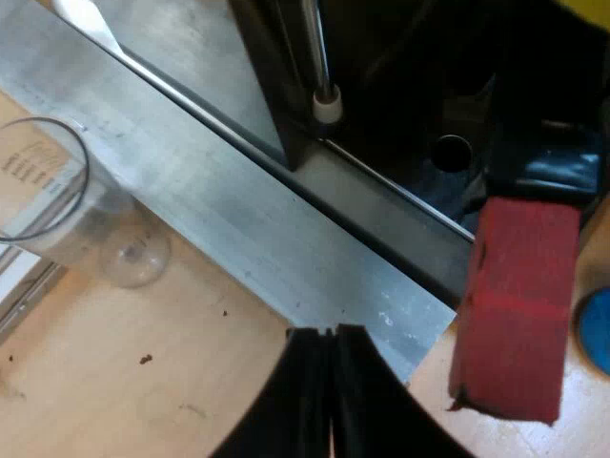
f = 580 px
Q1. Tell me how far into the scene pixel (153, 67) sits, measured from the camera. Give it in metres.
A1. 0.306

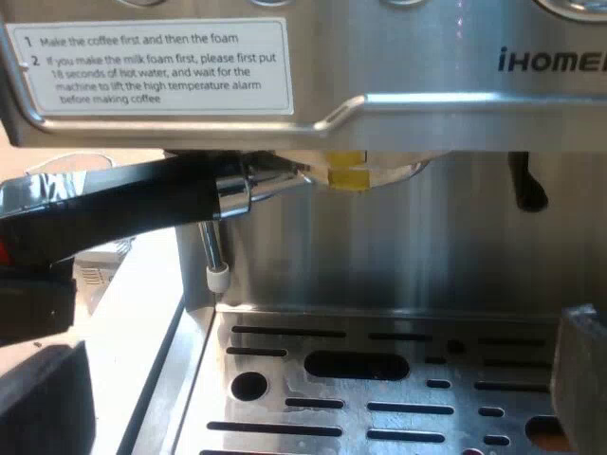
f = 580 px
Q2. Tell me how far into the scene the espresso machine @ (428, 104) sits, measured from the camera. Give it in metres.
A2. 0.147

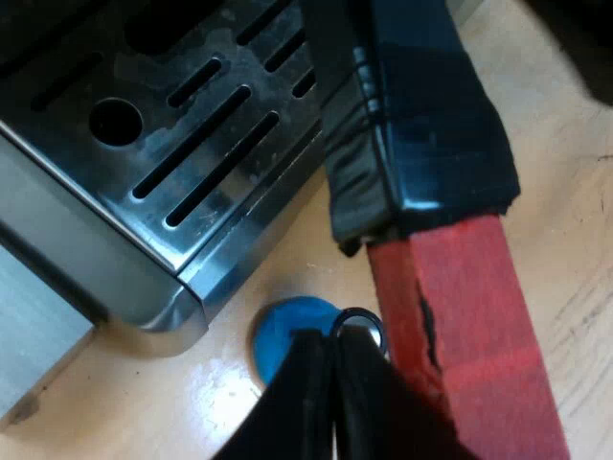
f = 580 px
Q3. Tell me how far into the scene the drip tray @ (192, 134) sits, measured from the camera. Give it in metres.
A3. 0.228

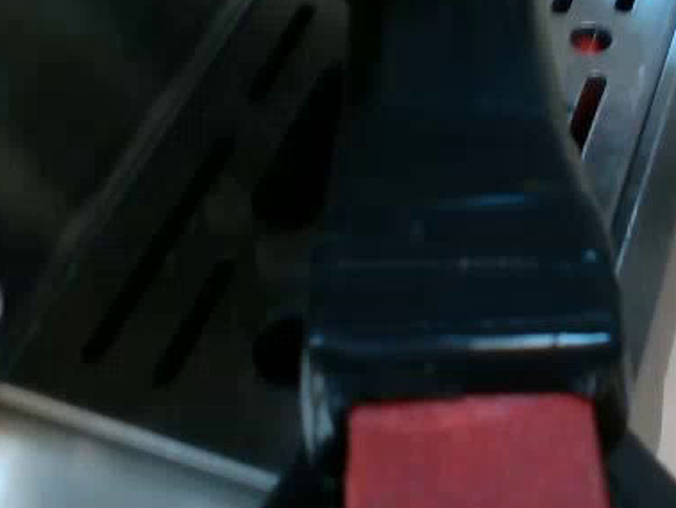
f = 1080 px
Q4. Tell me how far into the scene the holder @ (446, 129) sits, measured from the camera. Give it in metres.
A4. 0.101

